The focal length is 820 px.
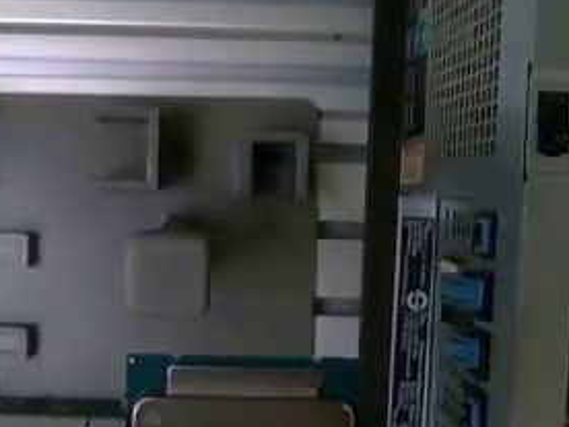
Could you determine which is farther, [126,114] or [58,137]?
[58,137]

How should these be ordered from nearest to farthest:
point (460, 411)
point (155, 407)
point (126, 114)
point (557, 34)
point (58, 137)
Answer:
point (155, 407)
point (557, 34)
point (460, 411)
point (126, 114)
point (58, 137)

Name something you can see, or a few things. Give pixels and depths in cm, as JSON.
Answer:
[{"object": "grey fixture plate", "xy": [54, 392], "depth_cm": 40.8}]

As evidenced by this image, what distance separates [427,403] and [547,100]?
20.2 centimetres

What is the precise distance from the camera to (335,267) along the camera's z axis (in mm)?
427

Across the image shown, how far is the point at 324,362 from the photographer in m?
0.170

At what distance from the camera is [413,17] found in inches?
15.56

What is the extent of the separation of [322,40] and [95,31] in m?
0.116

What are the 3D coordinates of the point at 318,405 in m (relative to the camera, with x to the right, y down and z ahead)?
(0.006, 0.037, 0.158)

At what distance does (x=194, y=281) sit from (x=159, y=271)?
1.2 centimetres

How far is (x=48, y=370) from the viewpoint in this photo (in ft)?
1.337

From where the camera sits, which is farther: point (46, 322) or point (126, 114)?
point (46, 322)

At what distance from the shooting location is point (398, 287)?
1.346 ft

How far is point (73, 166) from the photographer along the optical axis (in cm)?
40.6

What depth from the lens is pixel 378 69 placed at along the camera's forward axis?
1.349ft

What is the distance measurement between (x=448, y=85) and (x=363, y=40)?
98 mm

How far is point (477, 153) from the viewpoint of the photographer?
0.987 ft

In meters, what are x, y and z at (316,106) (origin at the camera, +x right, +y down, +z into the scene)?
(0.015, -0.055, 0.423)
